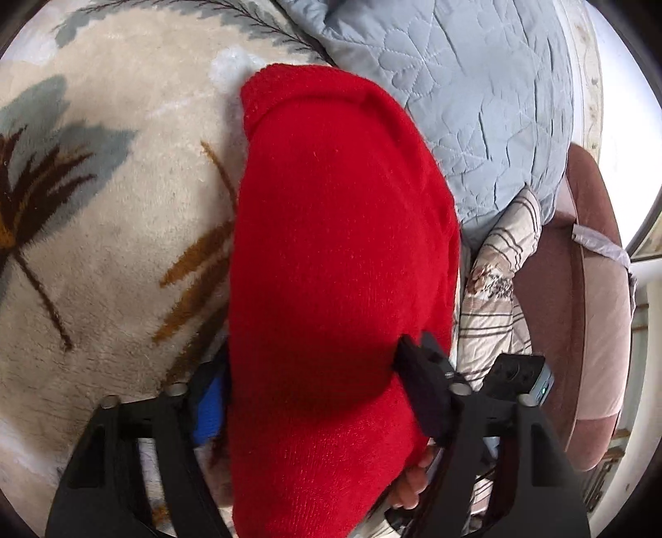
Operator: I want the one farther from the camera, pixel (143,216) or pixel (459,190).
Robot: Pixel (459,190).
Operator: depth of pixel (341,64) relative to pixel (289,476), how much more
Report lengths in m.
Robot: Approximately 0.100 m.
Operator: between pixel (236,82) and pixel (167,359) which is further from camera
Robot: Pixel (236,82).
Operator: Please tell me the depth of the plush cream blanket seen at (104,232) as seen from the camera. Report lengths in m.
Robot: Approximately 0.071 m.
